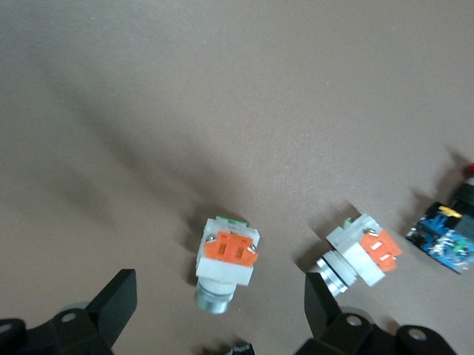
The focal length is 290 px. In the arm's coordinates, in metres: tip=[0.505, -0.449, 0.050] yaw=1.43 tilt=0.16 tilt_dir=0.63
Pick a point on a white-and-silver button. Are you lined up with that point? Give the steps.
White-and-silver button: at (225, 259)
Going straight down, the gripper lands at: (219, 268)
Error right in the image ~ 0.004 m
Error up in the image ~ 0.006 m
Image right, in the arm's axes = (cos(yaw), sin(yaw)) = (cos(1.43), sin(1.43)) = (0.140, 0.990)
Image up, in the arm's axes = (-sin(yaw), cos(yaw)) = (-0.990, 0.140)
Move = error right * image right + error up * image up = 0.004 * (0.140, 0.990) + 0.006 * (-0.990, 0.140) = (-0.005, 0.005) m
Goal = tip + move = (0.505, -0.449) + (-0.005, 0.005) = (0.500, -0.444) m
Distance to move = sqrt((-0.005)**2 + 0.005**2) = 0.007 m
Lined up (within 0.02 m)? 0.007 < 0.02, so yes
